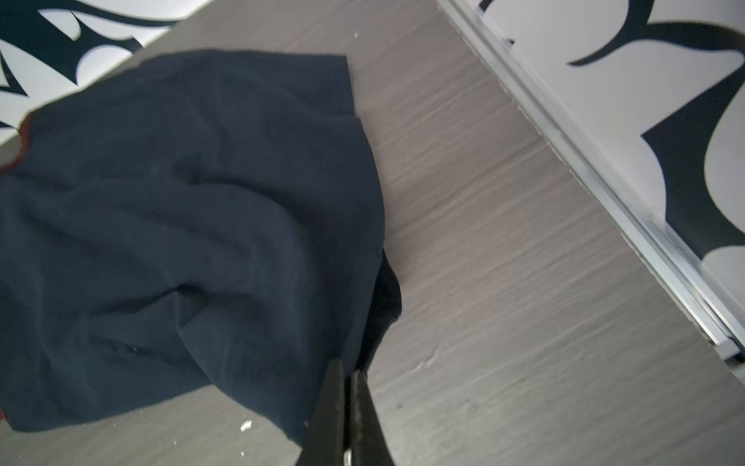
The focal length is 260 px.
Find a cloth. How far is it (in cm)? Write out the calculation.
Location: (195, 266)
Opposite edges: (200, 51), (200, 386)
Size in pixels = 386 − 51 = 335 px
Actual size ≈ 37.3 cm
Depth = focal length × actual size / size in pixels = 260 × 37.3 / 335 = 28.9 cm
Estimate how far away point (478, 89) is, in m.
0.274
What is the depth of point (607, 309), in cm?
21.5
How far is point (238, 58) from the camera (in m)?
0.328
